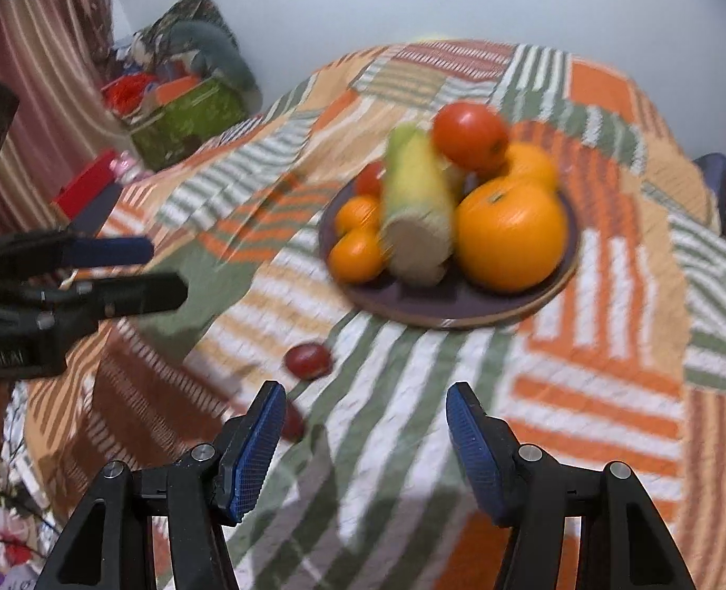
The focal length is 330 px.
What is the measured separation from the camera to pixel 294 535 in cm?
11.4

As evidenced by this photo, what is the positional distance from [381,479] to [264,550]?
66 millimetres

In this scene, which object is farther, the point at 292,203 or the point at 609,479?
the point at 292,203

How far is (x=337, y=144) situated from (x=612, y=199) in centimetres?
28.0

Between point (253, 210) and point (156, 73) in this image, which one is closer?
point (253, 210)

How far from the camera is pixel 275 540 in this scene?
113 mm

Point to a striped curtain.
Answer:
[37,66]

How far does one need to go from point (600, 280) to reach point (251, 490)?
205 mm

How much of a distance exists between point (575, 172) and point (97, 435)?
1.526ft

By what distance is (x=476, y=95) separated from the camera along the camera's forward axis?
1.197 ft

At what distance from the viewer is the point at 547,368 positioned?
0.462ft

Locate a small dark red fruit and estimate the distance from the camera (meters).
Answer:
[309, 360], 0.166 meters

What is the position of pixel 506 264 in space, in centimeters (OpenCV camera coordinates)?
(7.2, -1.6, 15.3)

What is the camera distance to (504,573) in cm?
3.9

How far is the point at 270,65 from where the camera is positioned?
1.202 m

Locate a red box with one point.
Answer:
[87, 185]

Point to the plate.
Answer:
(411, 298)

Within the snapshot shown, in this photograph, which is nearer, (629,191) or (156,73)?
(629,191)

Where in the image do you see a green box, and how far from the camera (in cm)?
(189,114), 112.6 cm

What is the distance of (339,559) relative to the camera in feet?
0.342

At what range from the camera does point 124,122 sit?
1.107 metres

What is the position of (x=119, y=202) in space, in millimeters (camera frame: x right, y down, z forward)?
(-331, -131, 339)
